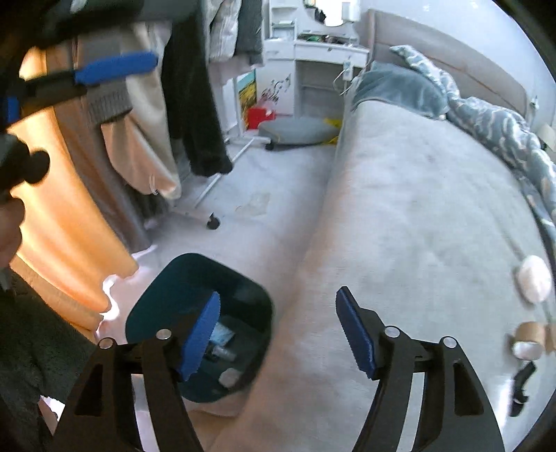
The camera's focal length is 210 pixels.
* **the spot at pixel (353,169)/the spot at pixel (333,348) closer to camera:** The spot at pixel (333,348).
* **deeper of the spot at pixel (346,394) and the spot at pixel (360,330):** The spot at pixel (346,394).
* **the spot at pixel (215,103) vs the spot at pixel (143,322) farther:** The spot at pixel (215,103).
* **the spot at pixel (253,256) camera distance:** 718 mm.
* **d(the spot at pixel (346,394), the spot at pixel (253,256)):** 621 mm.
